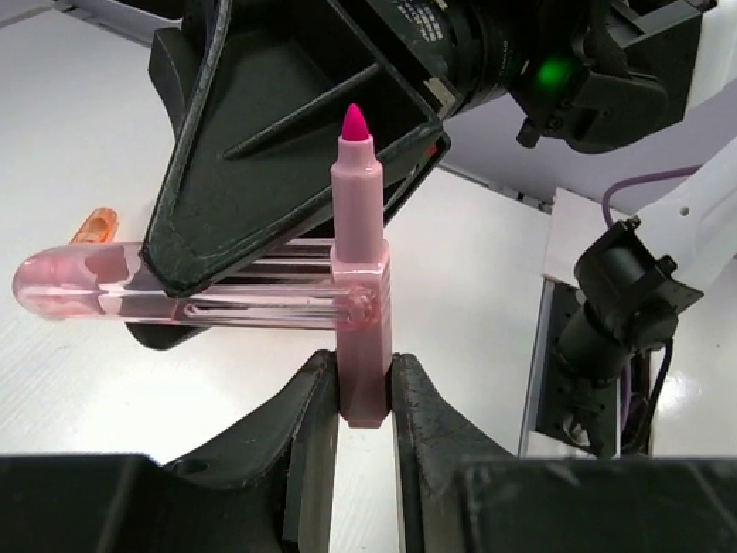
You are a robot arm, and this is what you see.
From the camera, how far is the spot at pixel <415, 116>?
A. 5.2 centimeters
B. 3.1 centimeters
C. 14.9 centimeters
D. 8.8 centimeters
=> C
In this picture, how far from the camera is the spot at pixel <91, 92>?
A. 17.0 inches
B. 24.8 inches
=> B
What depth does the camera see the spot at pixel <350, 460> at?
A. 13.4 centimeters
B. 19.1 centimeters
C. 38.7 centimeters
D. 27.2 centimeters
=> C
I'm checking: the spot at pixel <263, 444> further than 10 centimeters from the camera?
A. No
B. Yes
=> A
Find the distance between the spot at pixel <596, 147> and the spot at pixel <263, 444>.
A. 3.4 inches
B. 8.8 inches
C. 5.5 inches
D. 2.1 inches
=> B
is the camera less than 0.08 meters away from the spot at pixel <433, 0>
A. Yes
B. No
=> B
